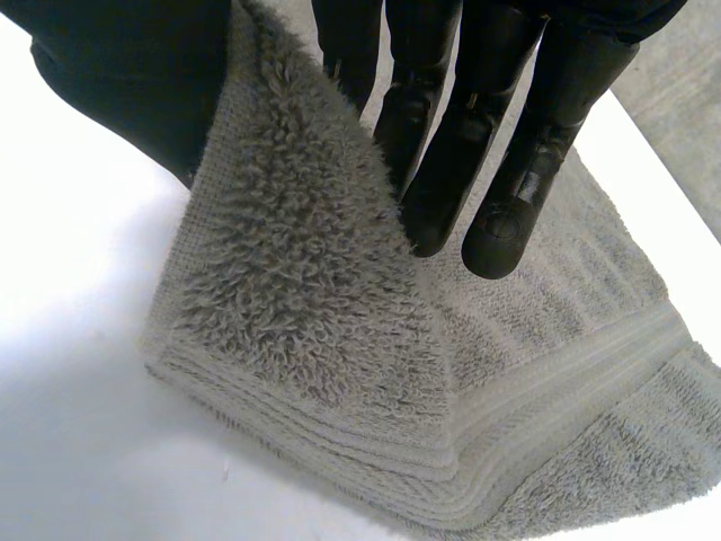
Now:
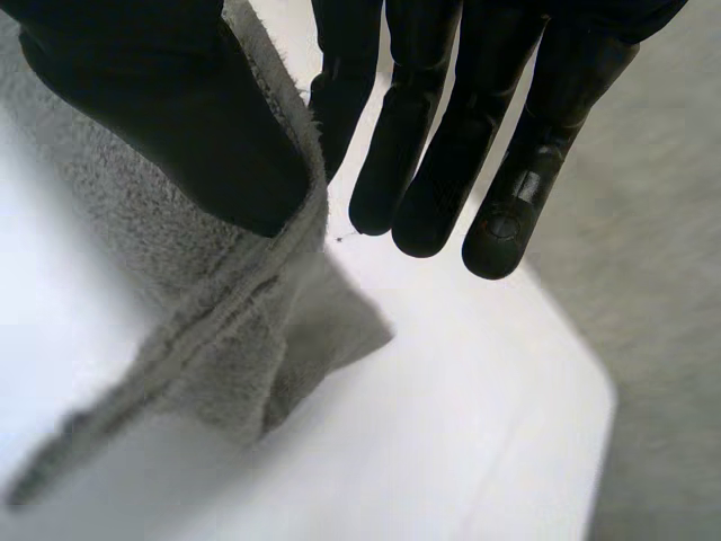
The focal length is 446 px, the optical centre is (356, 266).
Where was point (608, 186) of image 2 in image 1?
out of view
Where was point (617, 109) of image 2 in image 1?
out of view
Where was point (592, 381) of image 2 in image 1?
out of view
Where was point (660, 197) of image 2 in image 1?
out of view
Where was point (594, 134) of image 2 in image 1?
out of view
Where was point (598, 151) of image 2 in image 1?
out of view
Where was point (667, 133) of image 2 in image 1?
out of view
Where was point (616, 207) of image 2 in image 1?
out of view
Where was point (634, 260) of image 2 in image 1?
out of view
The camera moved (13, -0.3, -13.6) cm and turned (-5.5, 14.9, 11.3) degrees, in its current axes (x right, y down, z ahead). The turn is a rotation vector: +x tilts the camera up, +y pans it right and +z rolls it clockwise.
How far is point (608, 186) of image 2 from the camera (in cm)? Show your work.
Match in image 1: out of view, so can't triangulate
Depth ≈ 63.1 cm
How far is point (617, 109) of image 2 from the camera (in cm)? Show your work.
Match in image 1: out of view, so can't triangulate
Depth ≈ 59.9 cm
